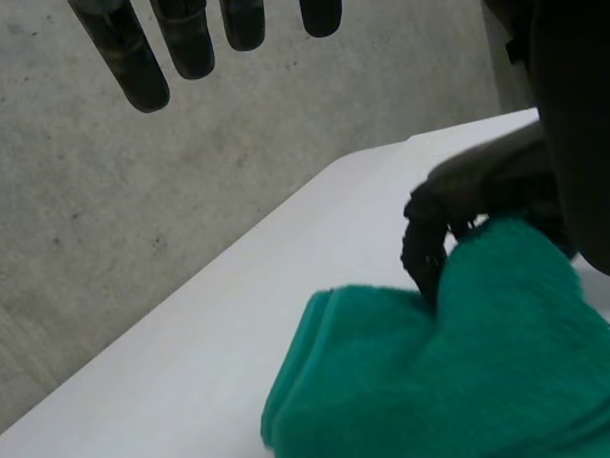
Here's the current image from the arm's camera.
Operator: Please tell me whether the surface at <216, 15> or the surface at <470, 61> is farther from the camera.
(A) the surface at <216, 15>
(B) the surface at <470, 61>
Robot: (B)
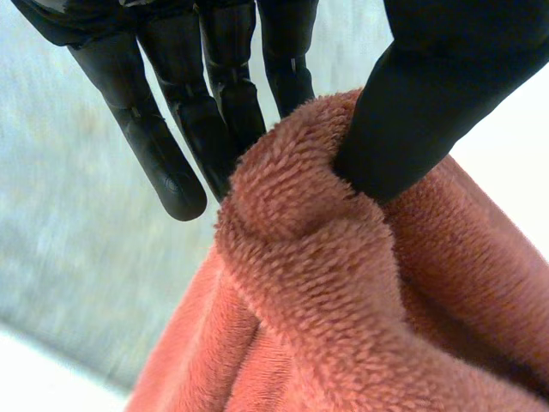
Operator: Please tell me whether the surface at <42, 100> or the surface at <529, 129> is farther from the camera.
(A) the surface at <529, 129>
(B) the surface at <42, 100>
Robot: (B)
